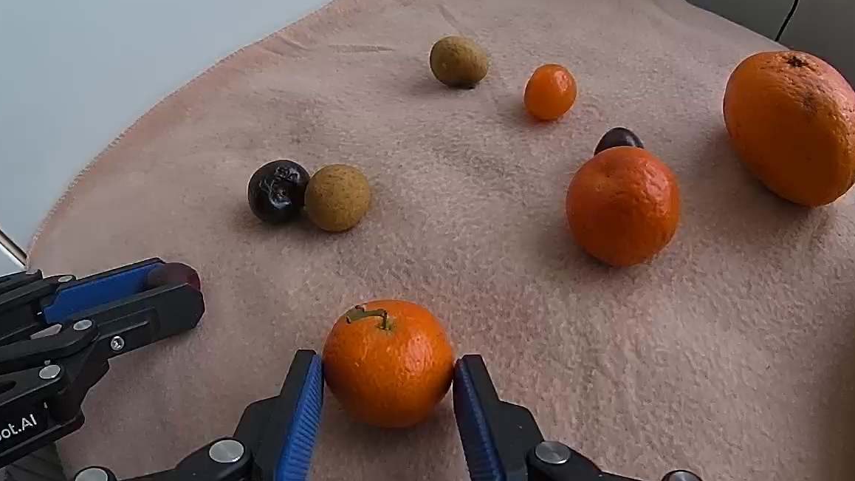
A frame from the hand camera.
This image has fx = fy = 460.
Input: Someone says the dark cherry at <279, 182> is farther from the camera than the large orange at <386, 352>. Are they right?
Output: yes
Input: Would `dist(the large orange at <386, 352>) < dist(the dark cherry at <279, 182>)` evaluate to true, with dist measured from the camera?
Output: yes
Input: Someone directly in front of the camera, looking back at it, wants to face the dark cherry at <279, 182>. Should they turn left or right?
Output: right
Input: Would the centre of the photo get closer to the dark cherry at <279, 182> if the dark cherry at <279, 182> were nudged slightly rightward?
Output: yes
